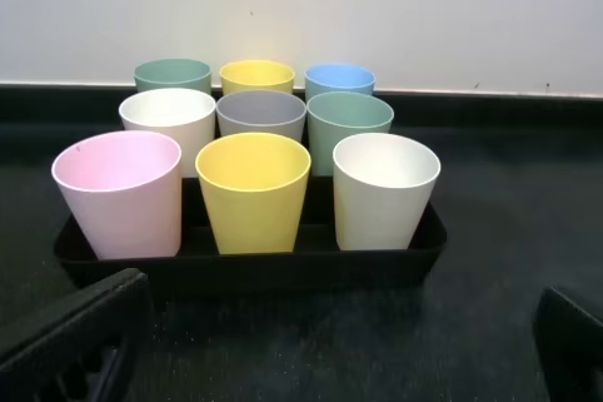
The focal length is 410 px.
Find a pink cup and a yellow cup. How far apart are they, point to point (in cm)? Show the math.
Pink cup: pixel (118, 170), depth ≈ 28.9 cm
Yellow cup: pixel (253, 164), depth ≈ 30.0 cm
Difference across the image ≈ 9.5 cm
Depth difference = 30.0 - 28.9 = 1.1 cm
Distance = √(difference across the image² + depth difference²) = √(9.5² + 1.1²) = 9.6 cm
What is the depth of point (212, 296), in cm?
27.9
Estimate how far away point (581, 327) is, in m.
0.080
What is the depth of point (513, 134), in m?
0.543
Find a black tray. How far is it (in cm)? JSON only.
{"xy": [203, 272], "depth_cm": 26.4}
